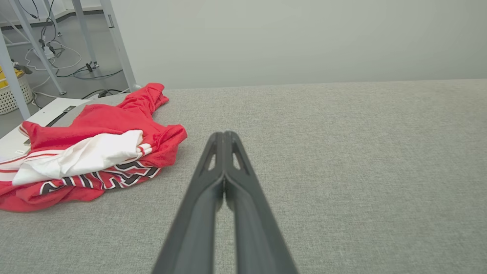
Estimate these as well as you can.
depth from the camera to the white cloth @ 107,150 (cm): 25.5
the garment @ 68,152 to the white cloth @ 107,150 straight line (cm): 4.4
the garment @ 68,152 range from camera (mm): 256
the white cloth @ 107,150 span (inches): 5.5
